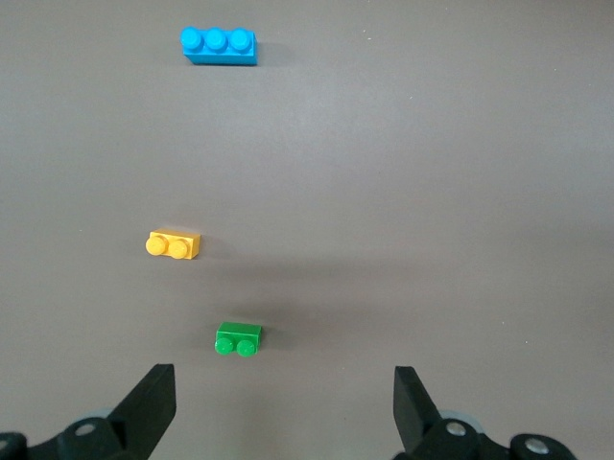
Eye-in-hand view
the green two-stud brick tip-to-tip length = 2.5 inches
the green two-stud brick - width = 1.8 inches
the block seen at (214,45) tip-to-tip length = 3.7 inches
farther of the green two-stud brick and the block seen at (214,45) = the green two-stud brick
